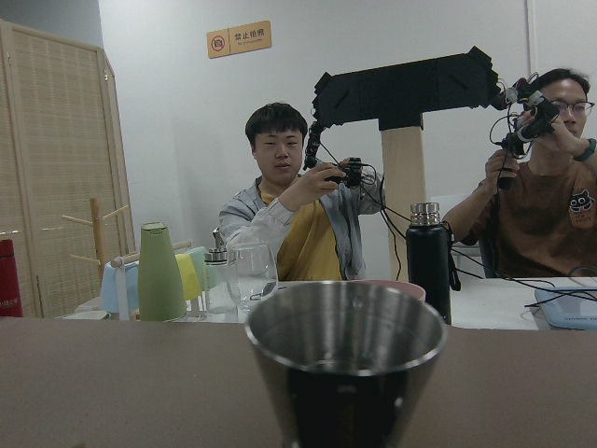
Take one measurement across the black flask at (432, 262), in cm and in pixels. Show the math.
True size ~ 6.7 cm
Endpoints: (407, 264), (447, 262)
Size in the image = sqrt((447 - 407)**2 + (264 - 262)**2) = 40 px
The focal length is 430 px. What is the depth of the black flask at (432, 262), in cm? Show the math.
Depth = focal length * true size / size in the image = 430 * 6.7 / 40 = 72.0 cm
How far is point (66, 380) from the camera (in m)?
0.428
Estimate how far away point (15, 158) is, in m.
1.517
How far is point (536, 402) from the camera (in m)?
0.314
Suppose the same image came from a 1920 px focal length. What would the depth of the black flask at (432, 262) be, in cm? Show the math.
Depth = focal length * true size / size in the image = 1920 * 6.7 / 40 = 321.6 cm
